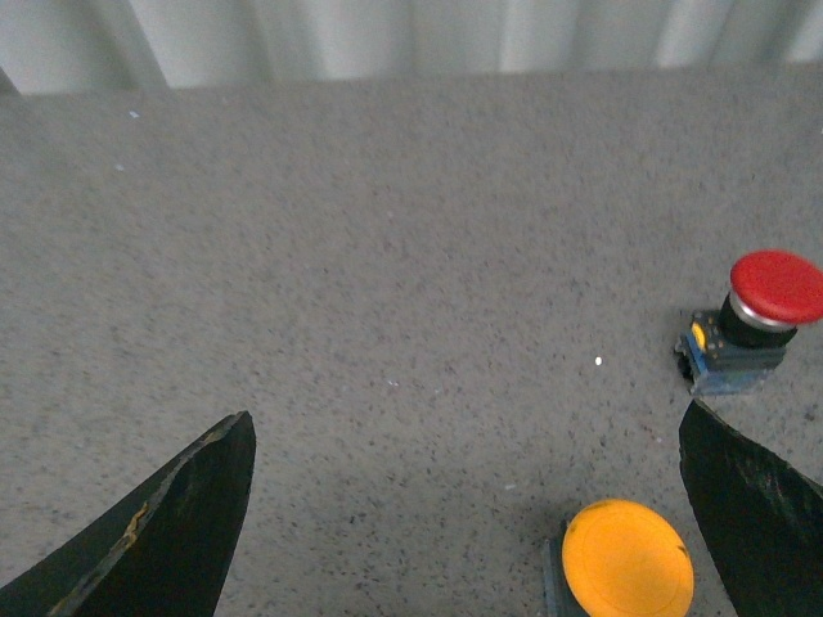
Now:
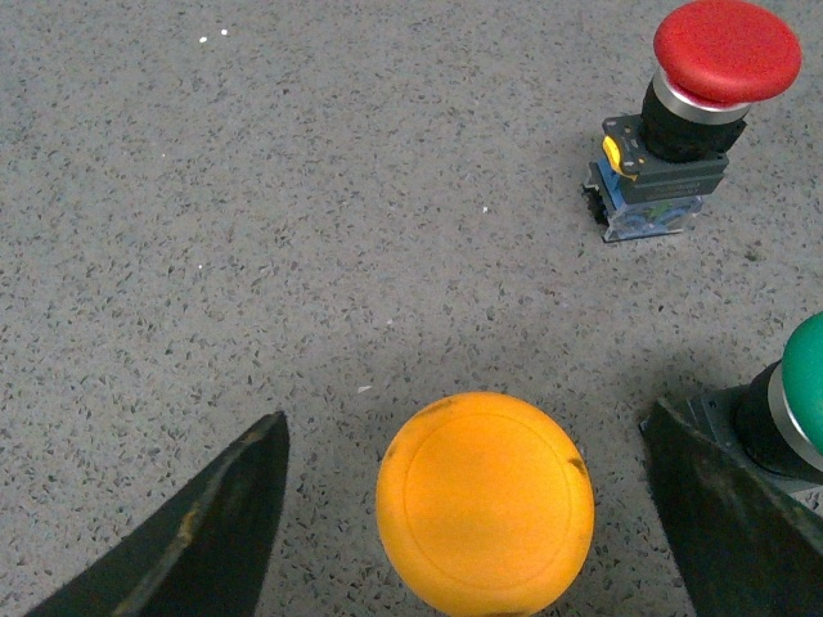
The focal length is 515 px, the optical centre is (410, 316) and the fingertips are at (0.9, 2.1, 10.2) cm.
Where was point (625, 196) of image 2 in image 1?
[707, 365]
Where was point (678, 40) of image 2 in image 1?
[747, 277]
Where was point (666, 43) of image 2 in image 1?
[738, 277]
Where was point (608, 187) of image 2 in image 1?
[694, 355]
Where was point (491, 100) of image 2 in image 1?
[603, 276]
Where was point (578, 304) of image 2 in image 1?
[669, 440]
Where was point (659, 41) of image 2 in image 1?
[733, 274]
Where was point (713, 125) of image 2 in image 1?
[772, 332]
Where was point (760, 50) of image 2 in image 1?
[806, 291]
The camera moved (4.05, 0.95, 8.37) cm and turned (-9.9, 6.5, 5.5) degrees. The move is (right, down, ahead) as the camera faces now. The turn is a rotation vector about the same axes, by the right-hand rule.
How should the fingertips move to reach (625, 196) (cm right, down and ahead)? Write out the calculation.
In image 1: (707, 365)
Lens distortion: small
Without the rotation = (707, 365) rotated by (9.9, -6.5, -5.5) degrees = (633, 251)
Shift in y = 251 - 196 = 55 px
Pixels from centre = 251 - 316 = -65 px
Depth = (focal length * move down - pixels from centre * move ahead) / shift = (515 * 0.95 - (-65) * 8.37) / 55 = (489.25 - (-544.05)) / 55 = 1033.3 / 55 = 18.8 cm
Right of the camera = (x - centre x) * depth / focal length = (625 - 410) * 18.8 / 515 = 7.8 cm
Down from the camera = (y - centre y) * depth / focal length = (196 - 316) * 18.8 / 515 = -4.4 cm
Offset = (right, down, depth) - fingertips = (7.8, -4.4, 18.8) - (0.9, 2.1, 10.2) = (6.9, -6.5, 8.6) cm
Between the fingers? no
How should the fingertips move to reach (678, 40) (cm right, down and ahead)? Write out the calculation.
In image 1: (747, 277)
Lens distortion: small
Without the rotation = (747, 277) rotated by (9.9, -6.5, -5.5) degrees = (669, 162)
Shift in y = 162 - 40 = 122 px
Pixels from centre = 162 - 316 = -154 px
Depth = (focal length * move down - pixels from centre * move ahead) / shift = (515 * 0.95 - (-154) * 8.37) / 122 = (489.25 - (-1288.98)) / 122 = 1778.23 / 122 = 14.6 cm
Right of the camera = (x - centre x) * depth / focal length = (678 - 410) * 14.6 / 515 = 7.6 cm
Down from the camera = (y - centre y) * depth / focal length = (40 - 316) * 14.6 / 515 = -7.8 cm
Offset = (right, down, depth) - fingertips = (7.6, -7.8, 14.6) - (0.9, 2.1, 10.2) = (6.7, -9.9, 4.4) cm
Between the fingers? no
